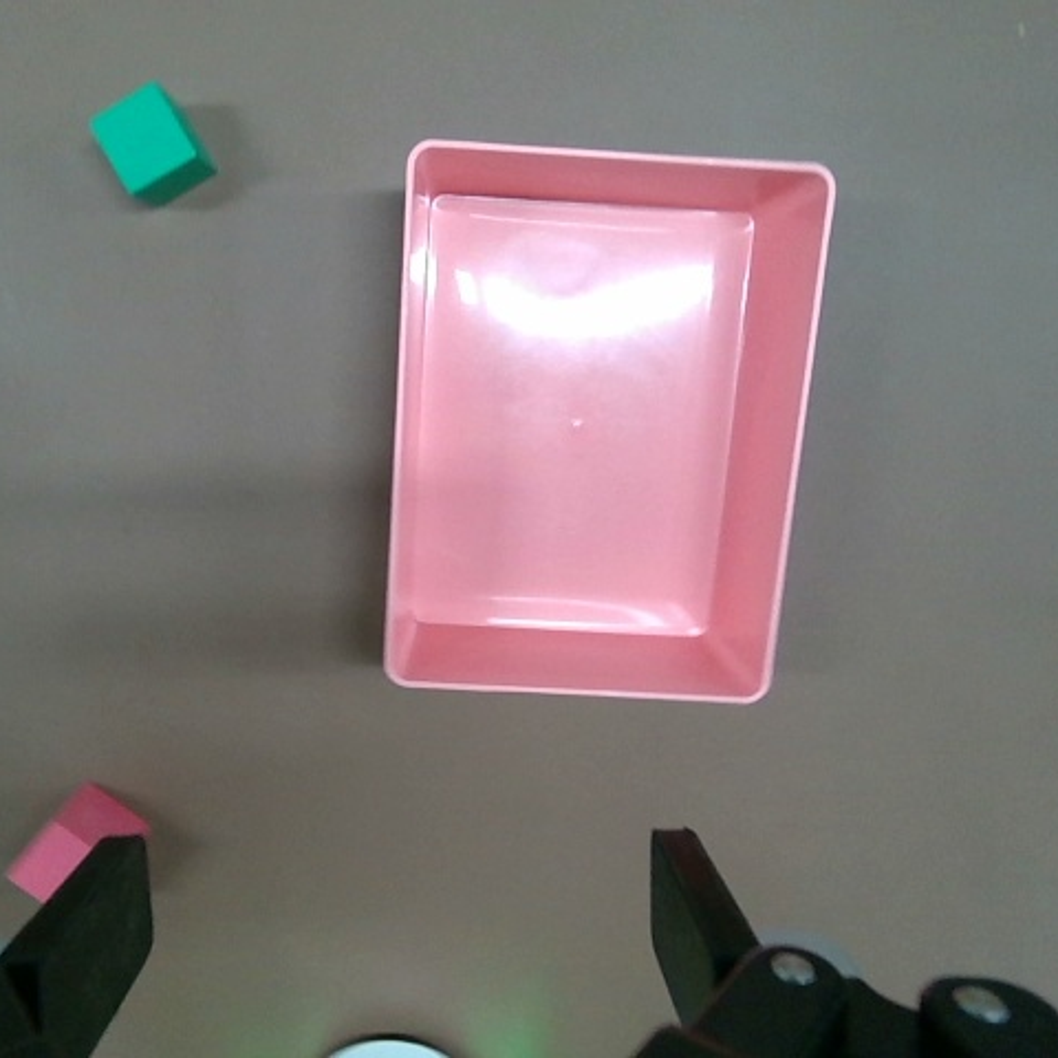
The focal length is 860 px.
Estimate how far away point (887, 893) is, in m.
0.674
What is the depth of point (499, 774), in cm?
65.3
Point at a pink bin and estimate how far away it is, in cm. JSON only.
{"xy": [611, 309], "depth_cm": 58.0}
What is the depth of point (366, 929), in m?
0.681
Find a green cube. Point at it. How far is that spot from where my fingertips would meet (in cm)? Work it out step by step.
Where the fingertips would meet: at (400, 843), depth ≈ 16.4 cm
Green cube: at (150, 144), depth ≈ 51.3 cm
Forward = object depth - fingertip depth = 51.3 - 16.4 = 34.9 cm
Right of the fingertips ≈ -17.5 cm
Down from the fingertips ≈ -29.5 cm
Total distance = sqrt(forward^2 + right^2 + down^2) = sqrt(34.9^2 + (-17.5)^2 + (-29.5)^2) = 48.9 cm
